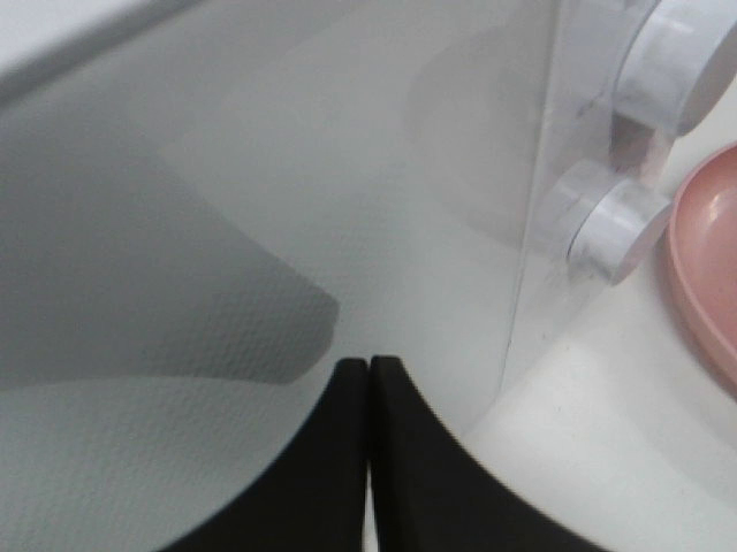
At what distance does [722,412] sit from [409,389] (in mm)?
244

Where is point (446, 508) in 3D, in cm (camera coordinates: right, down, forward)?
(0.9, 3.0, 6.7)

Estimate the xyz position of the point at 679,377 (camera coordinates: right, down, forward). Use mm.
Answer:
(157, 64, 288)

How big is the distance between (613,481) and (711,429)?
2.15 inches

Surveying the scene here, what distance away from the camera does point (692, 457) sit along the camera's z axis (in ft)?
0.867

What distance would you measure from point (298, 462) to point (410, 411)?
0.022 meters

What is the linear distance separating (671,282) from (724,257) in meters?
0.041

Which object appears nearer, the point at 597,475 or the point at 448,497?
the point at 448,497

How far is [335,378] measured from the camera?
10.5cm

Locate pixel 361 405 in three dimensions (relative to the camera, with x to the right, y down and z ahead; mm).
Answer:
(-1, 26, 95)

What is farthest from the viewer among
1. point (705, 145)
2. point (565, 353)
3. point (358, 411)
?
point (705, 145)

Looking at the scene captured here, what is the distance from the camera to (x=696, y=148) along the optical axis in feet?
1.253

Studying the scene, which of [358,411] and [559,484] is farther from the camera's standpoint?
[559,484]

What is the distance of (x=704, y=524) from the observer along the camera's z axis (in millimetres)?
247

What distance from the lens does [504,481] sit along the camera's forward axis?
0.268 m

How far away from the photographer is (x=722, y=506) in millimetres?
250

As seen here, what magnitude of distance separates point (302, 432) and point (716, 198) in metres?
0.355

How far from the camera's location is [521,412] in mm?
287

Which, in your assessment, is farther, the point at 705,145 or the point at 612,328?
the point at 705,145

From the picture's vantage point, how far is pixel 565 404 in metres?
0.287

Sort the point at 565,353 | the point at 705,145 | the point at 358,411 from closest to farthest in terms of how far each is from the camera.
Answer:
the point at 358,411, the point at 565,353, the point at 705,145

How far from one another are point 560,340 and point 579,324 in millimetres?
16

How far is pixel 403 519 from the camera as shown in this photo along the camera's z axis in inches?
2.53
